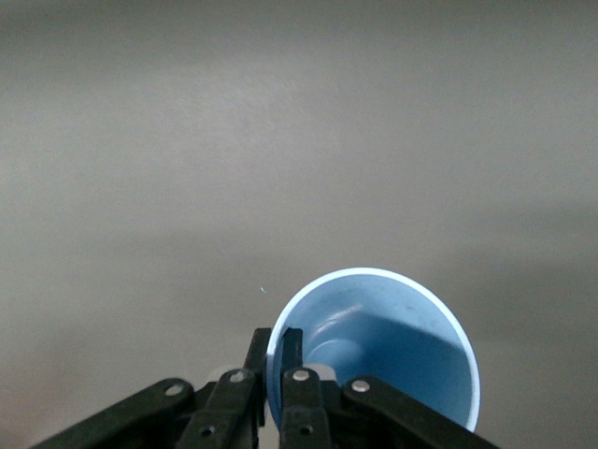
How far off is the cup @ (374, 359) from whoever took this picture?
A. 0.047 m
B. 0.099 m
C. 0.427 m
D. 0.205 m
D
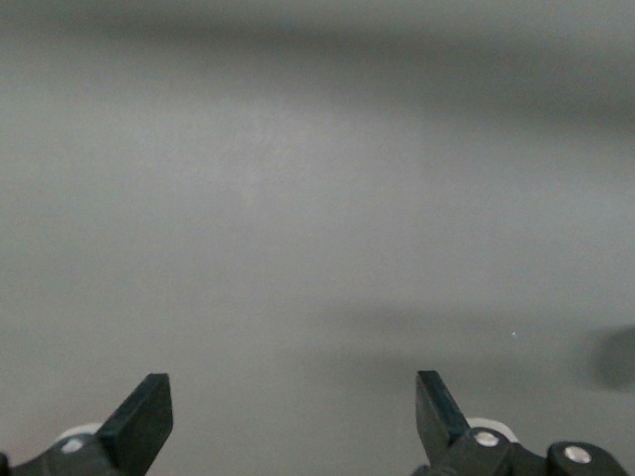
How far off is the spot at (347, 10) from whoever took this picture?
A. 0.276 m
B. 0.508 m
B
